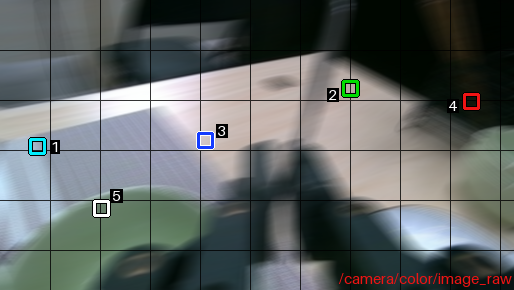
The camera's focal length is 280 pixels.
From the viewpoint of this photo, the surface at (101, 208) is 7.2 inches away.
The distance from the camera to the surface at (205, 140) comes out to 14.3 inches.
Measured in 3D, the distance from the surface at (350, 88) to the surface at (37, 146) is 21.1 inches.
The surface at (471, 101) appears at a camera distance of 17.1 inches.
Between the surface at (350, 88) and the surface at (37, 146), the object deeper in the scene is the surface at (350, 88).
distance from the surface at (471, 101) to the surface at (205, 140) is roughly 16.2 inches
